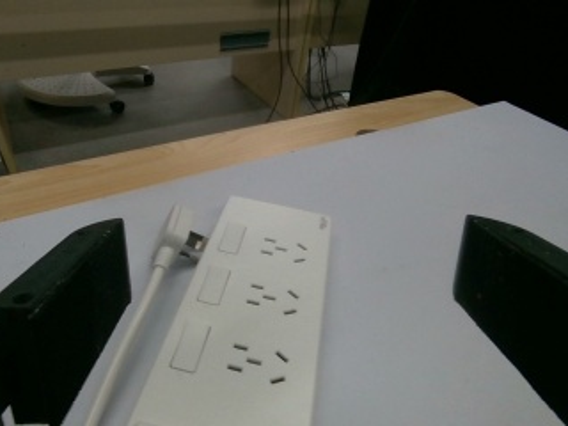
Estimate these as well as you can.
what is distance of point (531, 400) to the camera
The camera is 24.4 centimetres from point (531, 400).
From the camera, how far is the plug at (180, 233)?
Estimated at 26.2 centimetres.
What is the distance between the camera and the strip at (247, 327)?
About 22.3 centimetres.
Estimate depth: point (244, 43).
Point (244, 43) sits about 142.6 centimetres away.
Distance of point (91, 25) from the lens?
112.0 centimetres, roughly.
